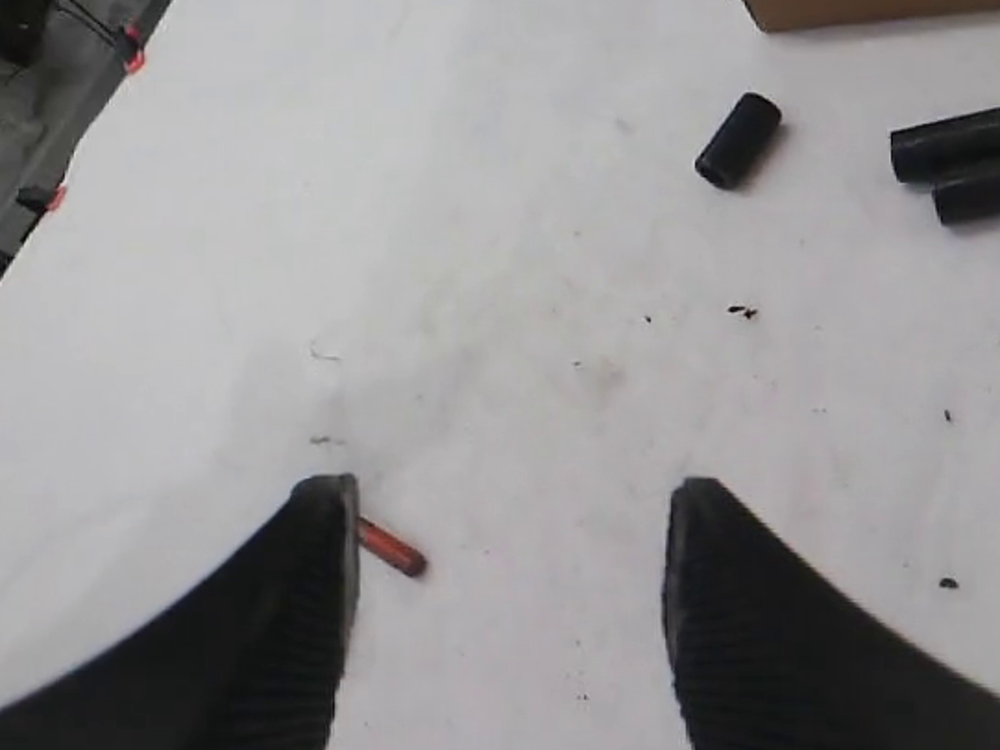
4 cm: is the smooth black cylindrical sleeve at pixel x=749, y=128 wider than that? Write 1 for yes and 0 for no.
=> 0
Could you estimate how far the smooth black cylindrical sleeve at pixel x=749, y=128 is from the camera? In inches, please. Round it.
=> Roughly 14 in
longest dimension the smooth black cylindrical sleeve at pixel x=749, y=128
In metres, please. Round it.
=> Roughly 0.04 m
